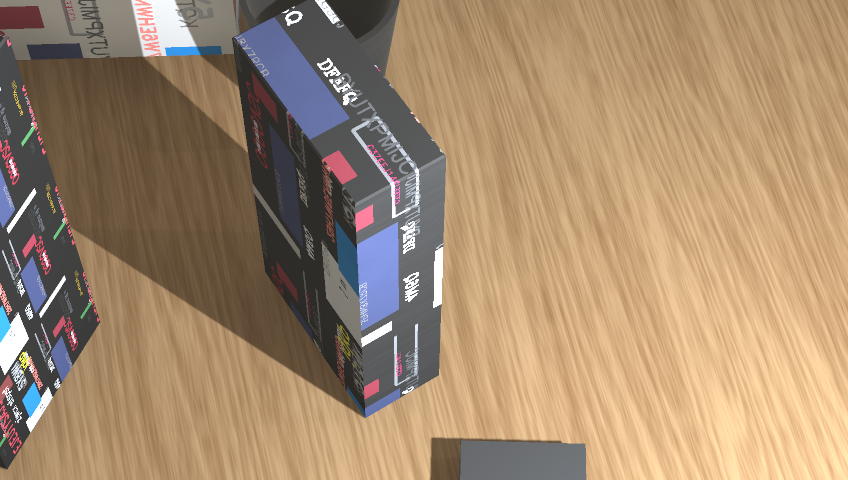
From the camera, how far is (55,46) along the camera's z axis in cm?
88.4

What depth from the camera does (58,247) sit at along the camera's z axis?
29.40 inches

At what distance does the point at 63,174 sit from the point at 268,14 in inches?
4.81

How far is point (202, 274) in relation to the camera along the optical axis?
0.84 metres

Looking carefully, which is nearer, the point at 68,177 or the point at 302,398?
the point at 302,398

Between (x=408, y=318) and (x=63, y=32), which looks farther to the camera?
(x=63, y=32)

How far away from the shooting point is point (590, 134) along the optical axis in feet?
2.87

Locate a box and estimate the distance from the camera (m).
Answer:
(345,201), 0.651 m

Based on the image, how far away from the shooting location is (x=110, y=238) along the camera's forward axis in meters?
0.84

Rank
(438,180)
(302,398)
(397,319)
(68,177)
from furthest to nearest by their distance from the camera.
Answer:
1. (68,177)
2. (302,398)
3. (397,319)
4. (438,180)

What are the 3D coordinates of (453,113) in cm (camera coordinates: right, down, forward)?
(1.4, -6.0, 88.0)

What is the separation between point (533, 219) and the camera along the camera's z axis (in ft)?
2.79

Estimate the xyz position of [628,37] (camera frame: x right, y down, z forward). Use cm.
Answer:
(10.0, -9.9, 90.3)

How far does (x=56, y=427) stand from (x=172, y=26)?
0.658 feet

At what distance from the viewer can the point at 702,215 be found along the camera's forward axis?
85.4 cm

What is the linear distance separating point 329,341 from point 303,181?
4.65 inches

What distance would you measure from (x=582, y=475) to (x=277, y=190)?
175mm

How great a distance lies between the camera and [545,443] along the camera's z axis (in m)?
0.78
